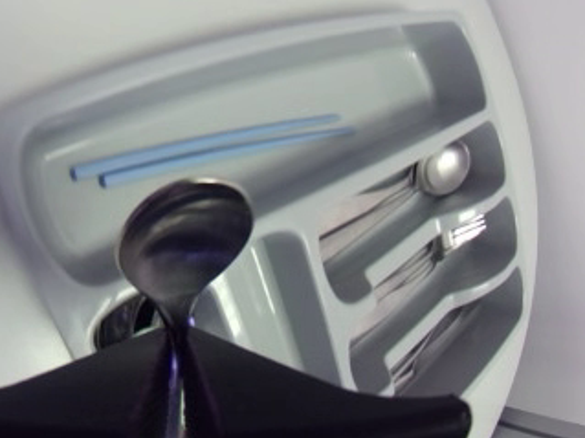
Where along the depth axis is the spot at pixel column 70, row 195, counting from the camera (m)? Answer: 0.175 meters.
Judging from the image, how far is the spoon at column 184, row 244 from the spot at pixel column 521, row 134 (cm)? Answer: 56.0 centimeters.
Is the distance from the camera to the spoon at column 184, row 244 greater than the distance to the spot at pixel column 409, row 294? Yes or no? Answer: No.
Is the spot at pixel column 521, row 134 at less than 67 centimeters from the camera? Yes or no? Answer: Yes.
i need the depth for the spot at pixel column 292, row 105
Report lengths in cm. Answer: 25.8 centimeters.
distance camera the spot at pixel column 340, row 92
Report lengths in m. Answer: 0.285 meters.
